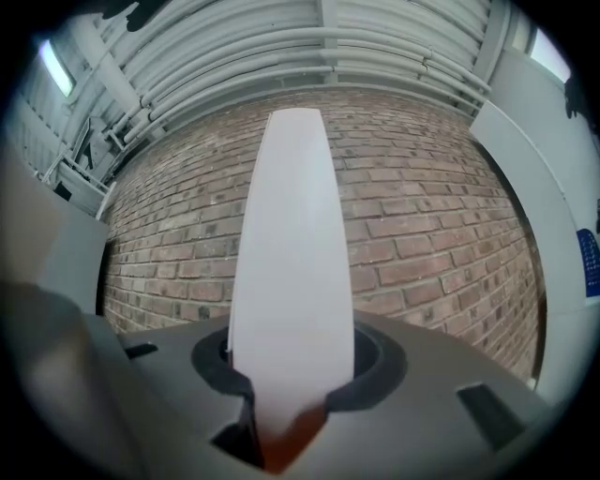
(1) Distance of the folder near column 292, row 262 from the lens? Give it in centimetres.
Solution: ~6.1 cm.
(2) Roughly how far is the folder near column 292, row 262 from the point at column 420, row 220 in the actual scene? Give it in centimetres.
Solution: ~43.2 cm.
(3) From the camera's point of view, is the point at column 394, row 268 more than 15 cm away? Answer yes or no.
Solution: Yes.
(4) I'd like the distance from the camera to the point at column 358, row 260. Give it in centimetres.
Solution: ~30.7 cm.
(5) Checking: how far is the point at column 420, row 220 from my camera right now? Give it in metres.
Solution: ~0.320 m.
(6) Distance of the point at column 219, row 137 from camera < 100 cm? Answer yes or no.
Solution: Yes.
